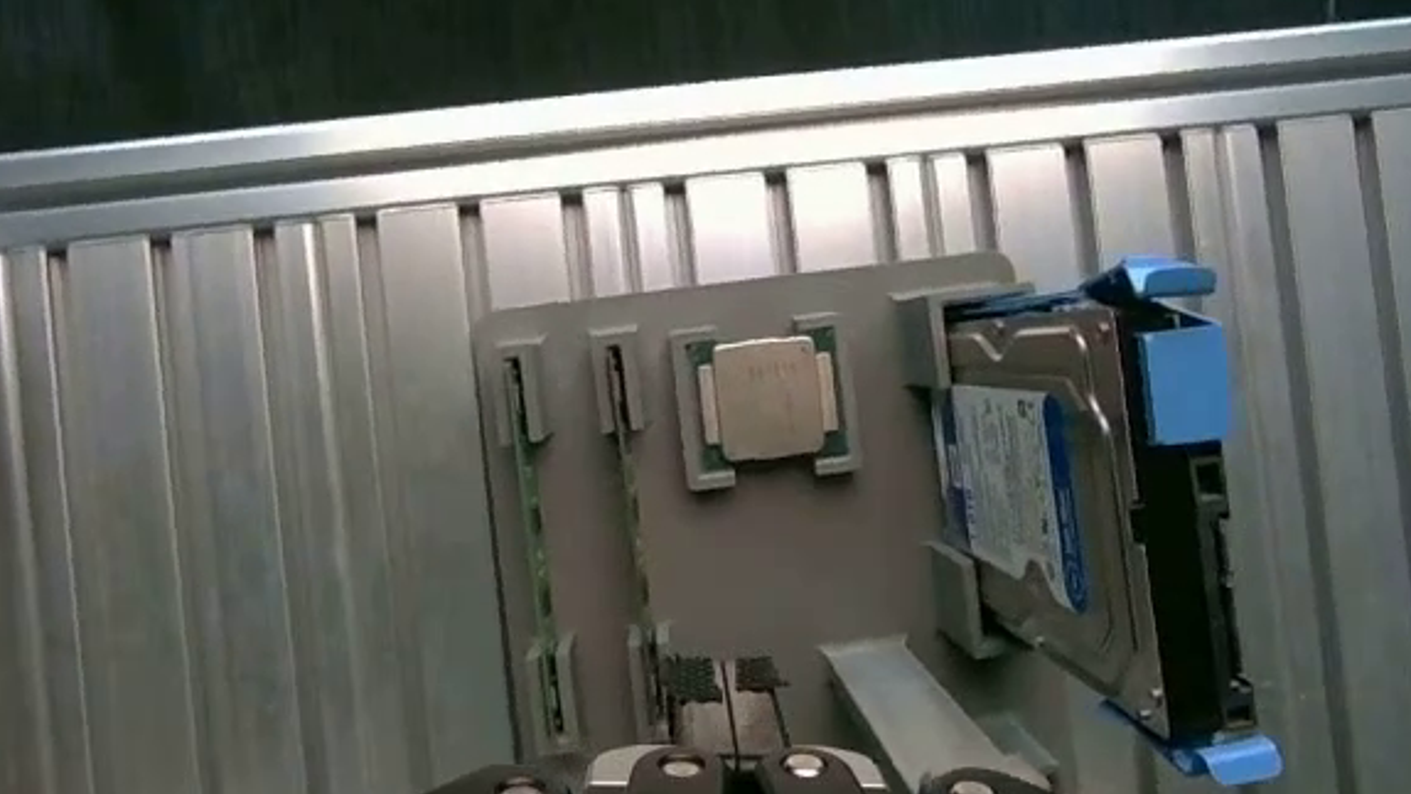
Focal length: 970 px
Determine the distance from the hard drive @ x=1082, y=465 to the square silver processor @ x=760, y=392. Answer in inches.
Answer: 5.2 in
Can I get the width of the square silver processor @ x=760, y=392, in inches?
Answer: 1.7 in
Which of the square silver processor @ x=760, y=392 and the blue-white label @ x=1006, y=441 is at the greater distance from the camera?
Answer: the square silver processor
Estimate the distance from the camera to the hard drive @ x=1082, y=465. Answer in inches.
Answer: 9.6 in
